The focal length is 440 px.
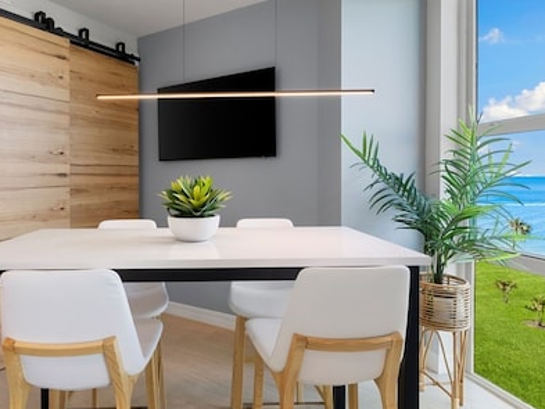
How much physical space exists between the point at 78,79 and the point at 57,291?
9.02 ft

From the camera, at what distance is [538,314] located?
304 cm

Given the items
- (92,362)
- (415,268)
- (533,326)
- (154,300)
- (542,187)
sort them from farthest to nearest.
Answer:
(533,326)
(542,187)
(154,300)
(415,268)
(92,362)

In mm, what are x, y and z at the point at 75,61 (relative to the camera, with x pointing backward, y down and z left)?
(-3354, -1156, 1594)

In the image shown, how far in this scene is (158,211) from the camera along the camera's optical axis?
13.4ft

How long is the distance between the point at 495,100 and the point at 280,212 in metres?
1.59

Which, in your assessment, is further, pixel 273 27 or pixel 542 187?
pixel 273 27

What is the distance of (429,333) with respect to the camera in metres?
2.94

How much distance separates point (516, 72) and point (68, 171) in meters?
3.06

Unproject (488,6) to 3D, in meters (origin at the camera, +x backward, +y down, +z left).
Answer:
(-2.87, -1.23, -1.32)

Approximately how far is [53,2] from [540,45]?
3248 mm

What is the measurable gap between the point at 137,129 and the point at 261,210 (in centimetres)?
151

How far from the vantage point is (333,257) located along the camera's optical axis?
4.81 ft

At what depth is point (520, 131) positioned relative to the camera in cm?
263

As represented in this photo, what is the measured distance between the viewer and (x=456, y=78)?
3.00 m

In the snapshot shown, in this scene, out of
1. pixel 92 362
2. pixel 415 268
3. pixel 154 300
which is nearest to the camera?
pixel 92 362

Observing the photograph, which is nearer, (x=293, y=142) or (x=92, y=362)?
(x=92, y=362)

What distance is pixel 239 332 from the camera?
2.03 meters

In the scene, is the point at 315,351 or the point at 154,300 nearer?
the point at 315,351

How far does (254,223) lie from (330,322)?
1.16 m

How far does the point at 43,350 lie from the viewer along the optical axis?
1174 mm

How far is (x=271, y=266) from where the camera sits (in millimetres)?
1425

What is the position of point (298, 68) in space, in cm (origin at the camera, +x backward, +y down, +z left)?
(-333, -102, -19)
